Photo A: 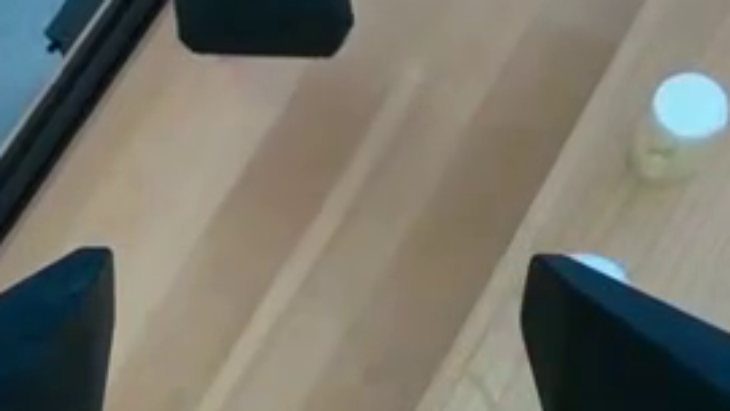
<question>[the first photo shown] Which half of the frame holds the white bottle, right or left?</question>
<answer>right</answer>
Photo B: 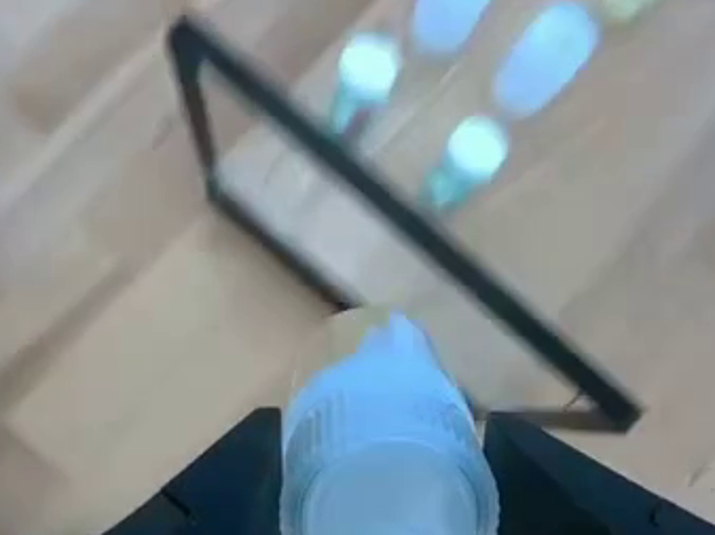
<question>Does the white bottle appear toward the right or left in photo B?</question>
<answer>right</answer>
